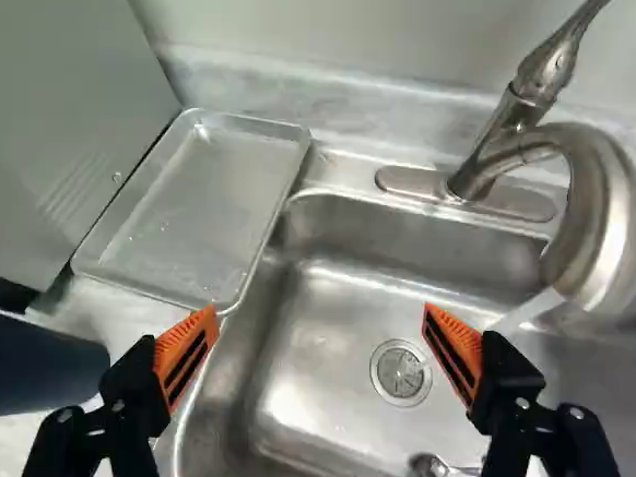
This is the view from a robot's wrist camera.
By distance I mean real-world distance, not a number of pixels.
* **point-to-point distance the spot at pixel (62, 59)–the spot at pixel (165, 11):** 7.5 inches
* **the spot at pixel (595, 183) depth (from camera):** 5.7 inches
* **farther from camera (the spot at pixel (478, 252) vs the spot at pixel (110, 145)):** the spot at pixel (478, 252)
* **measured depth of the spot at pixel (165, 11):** 14.5 inches
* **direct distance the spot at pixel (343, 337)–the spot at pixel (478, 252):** 10.5 inches
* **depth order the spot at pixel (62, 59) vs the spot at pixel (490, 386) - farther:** the spot at pixel (62, 59)
